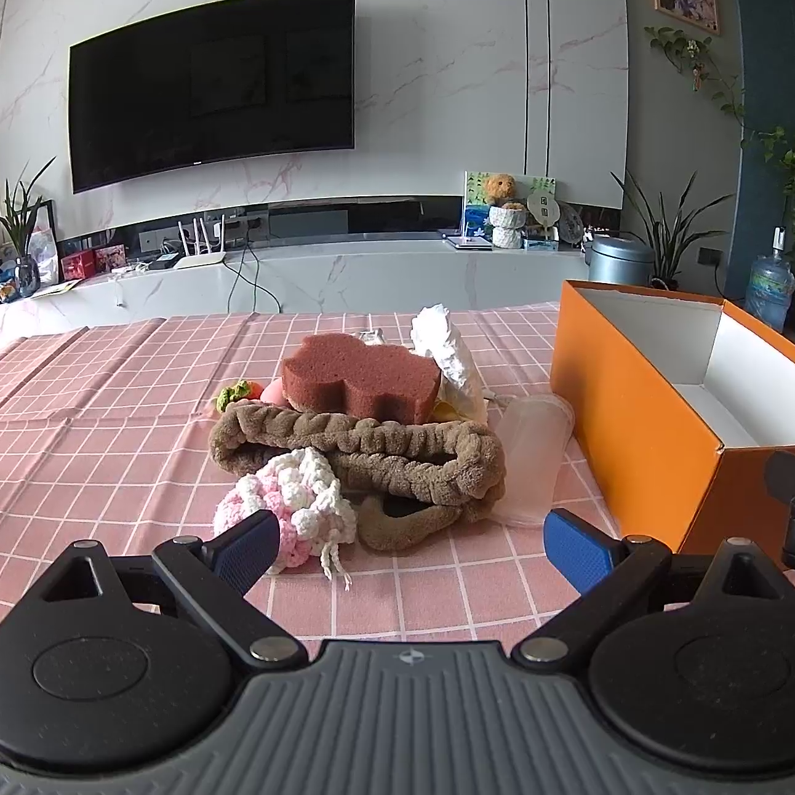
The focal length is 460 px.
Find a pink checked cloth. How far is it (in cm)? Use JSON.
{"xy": [69, 439], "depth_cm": 40.1}
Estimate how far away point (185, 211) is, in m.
1.57
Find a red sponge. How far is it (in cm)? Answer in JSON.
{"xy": [362, 380], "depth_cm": 34.0}
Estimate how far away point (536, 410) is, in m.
0.41
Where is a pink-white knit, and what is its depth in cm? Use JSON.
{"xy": [291, 506], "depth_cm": 28.0}
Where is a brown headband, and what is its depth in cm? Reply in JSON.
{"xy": [371, 451], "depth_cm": 31.7}
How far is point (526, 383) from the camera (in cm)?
50.1
